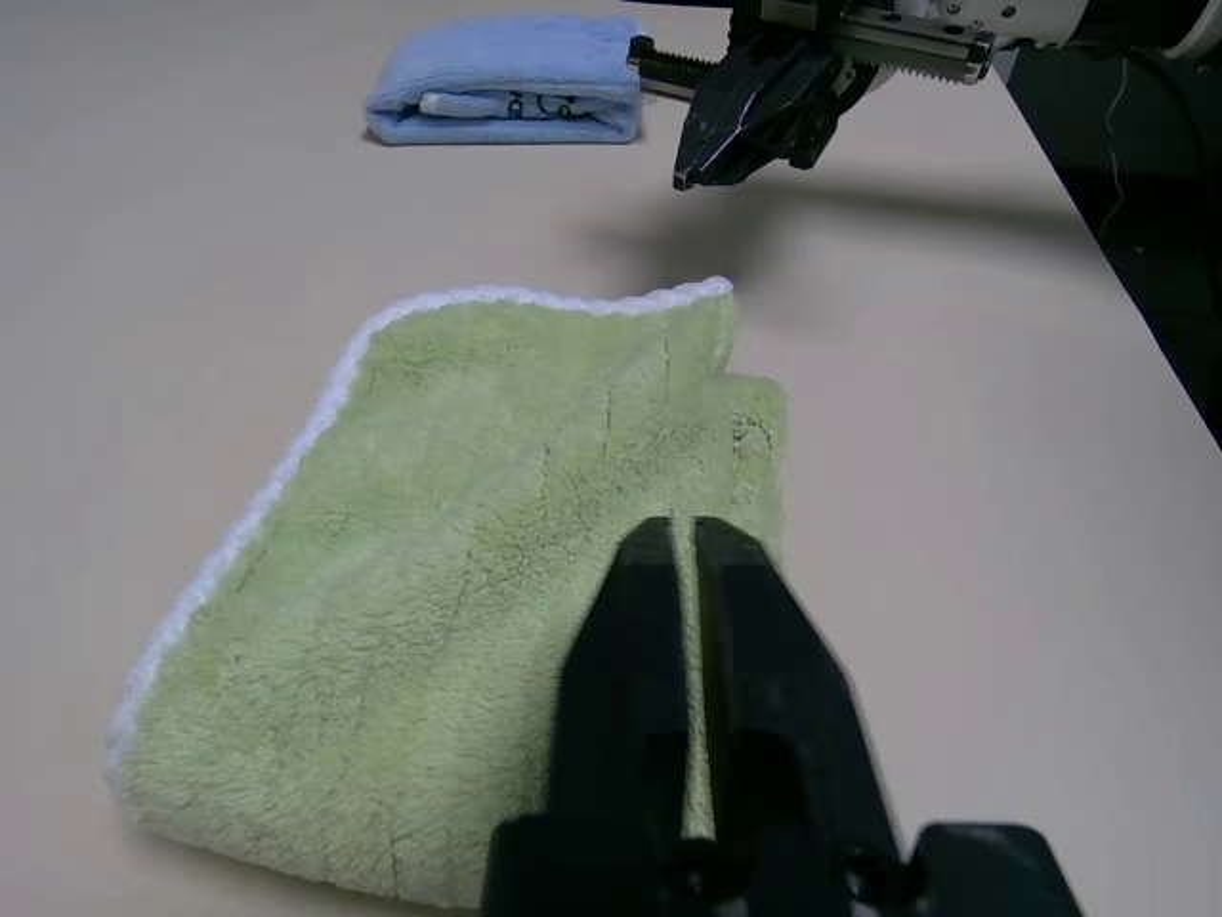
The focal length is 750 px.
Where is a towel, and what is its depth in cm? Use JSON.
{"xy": [333, 717], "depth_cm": 15.8}
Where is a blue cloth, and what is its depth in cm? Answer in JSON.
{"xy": [541, 77], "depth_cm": 44.7}
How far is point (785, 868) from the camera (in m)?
0.061
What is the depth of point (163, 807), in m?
0.154
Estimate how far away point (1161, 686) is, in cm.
21.4
